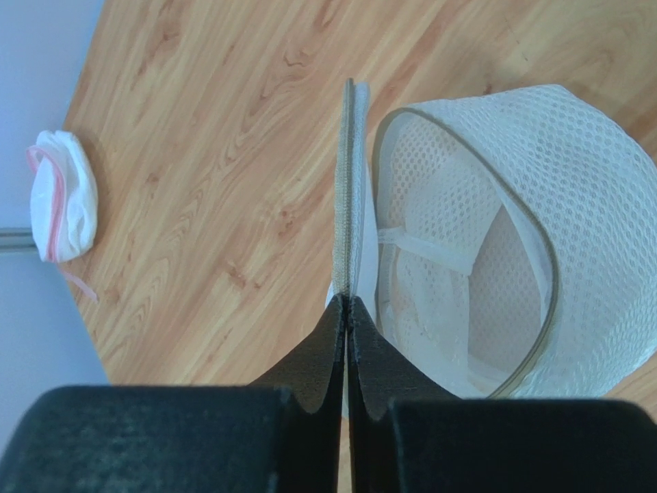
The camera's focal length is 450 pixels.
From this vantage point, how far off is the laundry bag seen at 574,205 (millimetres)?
about 190 mm
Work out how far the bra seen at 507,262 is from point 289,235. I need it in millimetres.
about 216 mm
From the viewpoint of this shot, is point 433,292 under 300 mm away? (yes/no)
yes
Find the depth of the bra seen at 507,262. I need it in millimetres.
about 222 mm
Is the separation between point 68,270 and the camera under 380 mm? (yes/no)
no
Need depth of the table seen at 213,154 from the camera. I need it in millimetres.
about 460 mm
